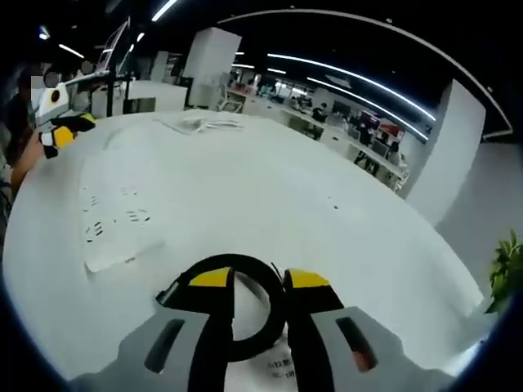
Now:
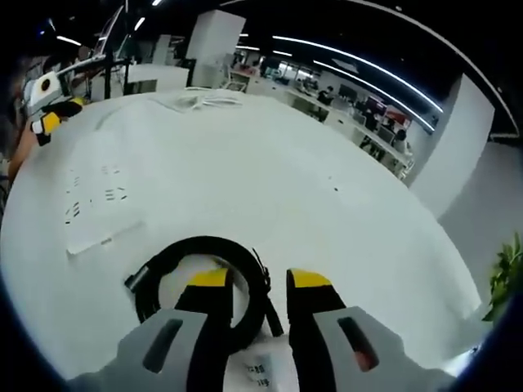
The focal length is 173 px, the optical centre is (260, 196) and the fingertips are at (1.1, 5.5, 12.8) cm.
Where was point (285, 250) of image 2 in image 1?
[297, 263]
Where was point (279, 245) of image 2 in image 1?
[292, 259]
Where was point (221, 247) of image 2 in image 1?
[243, 264]
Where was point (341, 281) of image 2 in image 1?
[347, 289]
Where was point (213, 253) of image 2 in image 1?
[236, 269]
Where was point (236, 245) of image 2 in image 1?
[258, 261]
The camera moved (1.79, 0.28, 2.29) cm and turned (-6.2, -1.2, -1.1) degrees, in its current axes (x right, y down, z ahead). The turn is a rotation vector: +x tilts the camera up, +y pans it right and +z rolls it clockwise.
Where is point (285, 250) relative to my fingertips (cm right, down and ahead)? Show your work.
In image 1: (297, 263)
Lens distortion: too large to triangulate
Depth ≈ 17.1 cm
Right of the camera ≈ 2.6 cm
Down from the camera ≈ 5.6 cm
From the fingertips = (right, down, depth) - fingertips = (2.6, 5.6, 17.1) - (1.1, 5.5, 12.8) = (1.5, 0.1, 4.3) cm
Would closing now pinch that exact spot? no
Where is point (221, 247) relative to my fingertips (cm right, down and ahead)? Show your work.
In image 1: (243, 264)
Lens distortion: small
Without the rotation = (243, 264) rotated by (6.2, 1.2, 1.1) degrees = (246, 243)
Parallax in x = 246 - 221 = 25 px
Pixels from centre = 246 - 260 = -14 px
Depth = (focal length · move right - pixels from centre · move ahead) / parallax = (173 · 1.79 - (-14) · 2.29) / 25 = (309.67 - (-32.06)) / 25 = 341.73 / 25 = 13.7 cm
Right of the camera ≈ -3.2 cm
Down from the camera ≈ 4.3 cm
From the fingertips = (right, down, depth) - fingertips = (-3.2, 4.3, 13.7) - (1.1, 5.5, 12.8) = (-4.3, -1.2, 0.9) cm
Would closing now pinch that exact spot? maybe
